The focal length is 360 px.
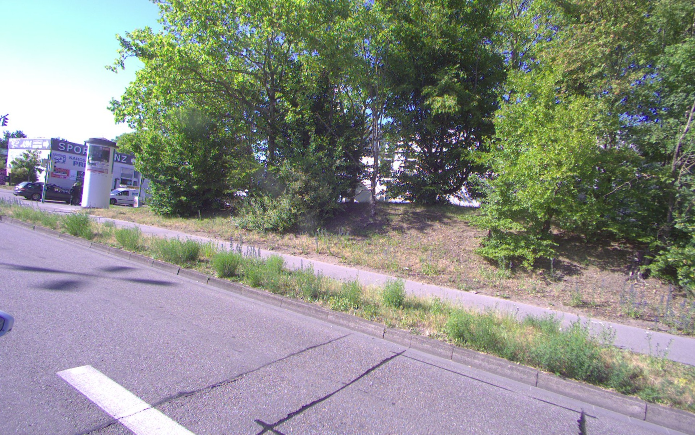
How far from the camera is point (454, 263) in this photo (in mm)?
10460

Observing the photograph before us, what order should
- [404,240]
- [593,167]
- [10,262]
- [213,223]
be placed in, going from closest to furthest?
[10,262] < [593,167] < [404,240] < [213,223]

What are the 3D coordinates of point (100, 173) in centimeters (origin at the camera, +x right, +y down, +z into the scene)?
(-1457, -302, 2094)

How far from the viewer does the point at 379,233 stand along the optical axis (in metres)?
12.9

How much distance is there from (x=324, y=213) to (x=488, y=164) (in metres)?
6.39

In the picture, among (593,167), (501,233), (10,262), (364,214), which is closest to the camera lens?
(10,262)

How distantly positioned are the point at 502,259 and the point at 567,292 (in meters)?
1.67

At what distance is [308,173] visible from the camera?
49.9 ft

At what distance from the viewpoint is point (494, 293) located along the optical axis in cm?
856

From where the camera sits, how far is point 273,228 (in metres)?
13.9

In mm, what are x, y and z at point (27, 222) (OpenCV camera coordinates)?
(-11596, -187, 12884)

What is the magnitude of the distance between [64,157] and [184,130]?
42.6 meters

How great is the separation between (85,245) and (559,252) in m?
13.5

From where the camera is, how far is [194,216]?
57.0 feet

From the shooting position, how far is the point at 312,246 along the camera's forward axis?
12277mm

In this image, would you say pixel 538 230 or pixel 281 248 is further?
pixel 281 248

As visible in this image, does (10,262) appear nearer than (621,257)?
Yes

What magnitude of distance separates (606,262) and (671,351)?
4479mm

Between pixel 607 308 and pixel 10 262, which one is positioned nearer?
pixel 10 262

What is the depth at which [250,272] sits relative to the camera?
722cm

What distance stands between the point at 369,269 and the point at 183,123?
13574 mm

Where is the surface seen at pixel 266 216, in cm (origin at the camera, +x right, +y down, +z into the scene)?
(-329, -43, 1417)

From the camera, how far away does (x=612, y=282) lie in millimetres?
8709
